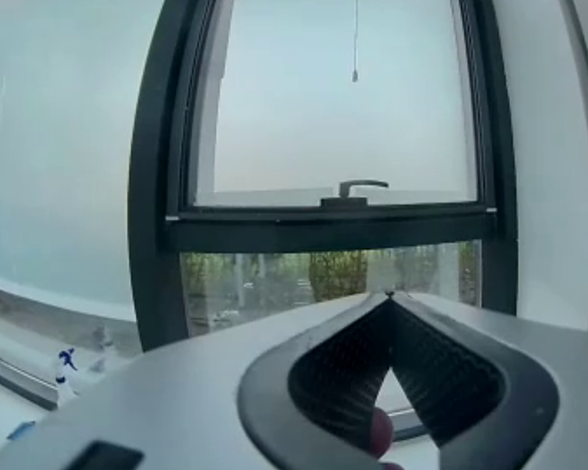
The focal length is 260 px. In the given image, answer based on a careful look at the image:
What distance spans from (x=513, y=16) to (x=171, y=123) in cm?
96.3

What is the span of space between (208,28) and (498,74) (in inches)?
32.77

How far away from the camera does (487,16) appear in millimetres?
459

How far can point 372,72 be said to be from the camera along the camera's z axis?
0.631 m

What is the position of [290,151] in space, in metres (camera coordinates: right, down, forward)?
(-0.016, -0.215, 0.678)

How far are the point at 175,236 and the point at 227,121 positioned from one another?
12.38 inches

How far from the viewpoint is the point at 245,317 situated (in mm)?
773

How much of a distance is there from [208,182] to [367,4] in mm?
711

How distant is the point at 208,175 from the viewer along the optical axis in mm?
700

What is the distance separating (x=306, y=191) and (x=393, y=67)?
1.466 feet

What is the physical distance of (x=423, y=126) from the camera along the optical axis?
25.24 inches

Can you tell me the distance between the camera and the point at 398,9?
1.939 feet

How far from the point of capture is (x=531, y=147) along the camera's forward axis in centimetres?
44.9

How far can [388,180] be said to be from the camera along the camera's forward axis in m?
0.669

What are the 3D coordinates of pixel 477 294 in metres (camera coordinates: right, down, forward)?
(0.560, 0.221, 0.717)

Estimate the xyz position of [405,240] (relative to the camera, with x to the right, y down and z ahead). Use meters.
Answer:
(0.275, 0.021, 0.629)

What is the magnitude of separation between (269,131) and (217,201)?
0.736ft

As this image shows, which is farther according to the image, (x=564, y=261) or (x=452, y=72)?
(x=452, y=72)

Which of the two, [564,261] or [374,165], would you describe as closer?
[564,261]

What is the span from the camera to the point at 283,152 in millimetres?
680

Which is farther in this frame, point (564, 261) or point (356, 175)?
point (356, 175)
